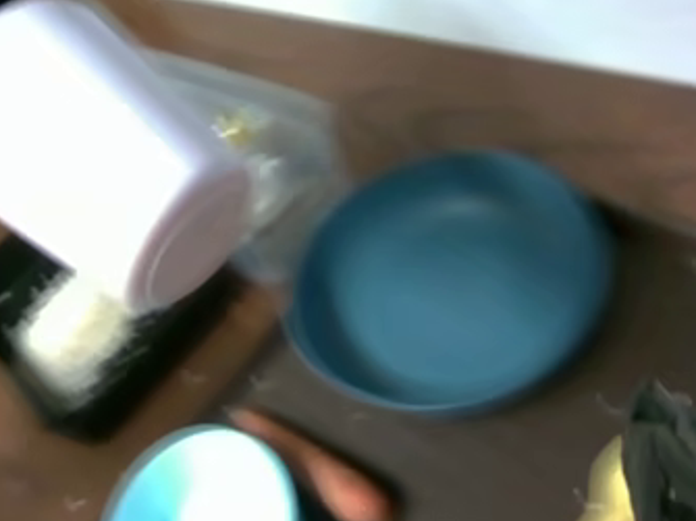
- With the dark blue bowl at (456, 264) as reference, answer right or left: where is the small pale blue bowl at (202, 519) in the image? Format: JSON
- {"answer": "left"}
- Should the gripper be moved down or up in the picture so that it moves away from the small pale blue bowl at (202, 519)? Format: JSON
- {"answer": "up"}
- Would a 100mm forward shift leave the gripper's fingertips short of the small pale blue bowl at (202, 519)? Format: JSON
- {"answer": true}
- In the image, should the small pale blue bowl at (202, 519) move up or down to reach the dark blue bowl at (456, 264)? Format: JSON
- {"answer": "up"}
